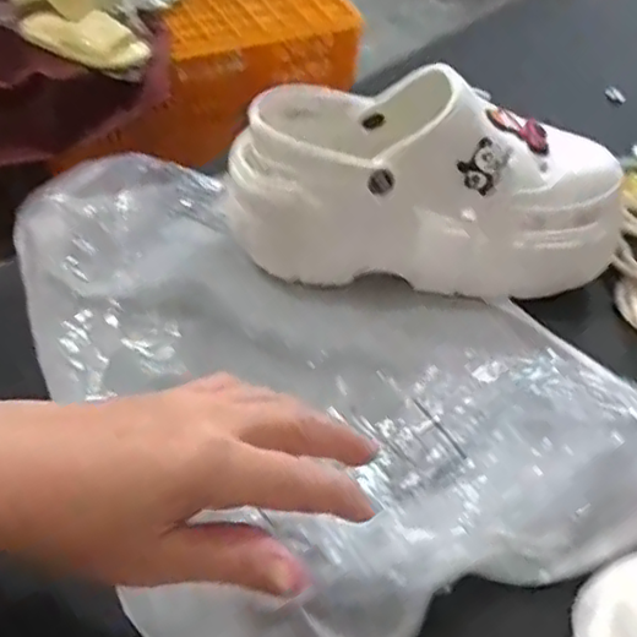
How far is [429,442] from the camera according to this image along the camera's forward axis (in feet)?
1.299

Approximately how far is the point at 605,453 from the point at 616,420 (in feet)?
0.062

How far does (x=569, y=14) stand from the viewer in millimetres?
801

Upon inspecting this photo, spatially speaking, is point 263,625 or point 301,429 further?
point 263,625

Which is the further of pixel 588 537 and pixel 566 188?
pixel 566 188

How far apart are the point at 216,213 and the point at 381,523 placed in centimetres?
24.3

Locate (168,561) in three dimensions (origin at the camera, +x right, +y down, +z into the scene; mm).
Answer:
(-51, 82, 256)

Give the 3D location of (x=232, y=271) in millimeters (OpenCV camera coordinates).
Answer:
(-57, -31, 508)

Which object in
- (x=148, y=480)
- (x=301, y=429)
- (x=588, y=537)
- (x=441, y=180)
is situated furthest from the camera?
(x=441, y=180)

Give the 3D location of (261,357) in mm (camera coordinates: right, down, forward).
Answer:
(-34, 23, 450)

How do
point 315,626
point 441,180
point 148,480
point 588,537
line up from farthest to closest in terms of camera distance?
point 441,180 → point 588,537 → point 315,626 → point 148,480

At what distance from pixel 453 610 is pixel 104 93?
133.4cm

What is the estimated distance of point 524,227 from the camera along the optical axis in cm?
46.5

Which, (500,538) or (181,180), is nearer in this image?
(500,538)

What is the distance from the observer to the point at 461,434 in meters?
0.396

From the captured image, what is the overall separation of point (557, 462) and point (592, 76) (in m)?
0.586

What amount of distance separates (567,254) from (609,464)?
0.503ft

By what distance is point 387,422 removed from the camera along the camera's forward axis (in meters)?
0.410

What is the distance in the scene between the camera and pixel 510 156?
0.459 meters

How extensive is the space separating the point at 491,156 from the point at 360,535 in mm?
232

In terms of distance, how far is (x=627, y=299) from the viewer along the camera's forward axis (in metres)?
0.505

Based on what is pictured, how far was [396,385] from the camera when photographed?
42.9cm

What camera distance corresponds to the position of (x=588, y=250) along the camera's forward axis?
1.576ft
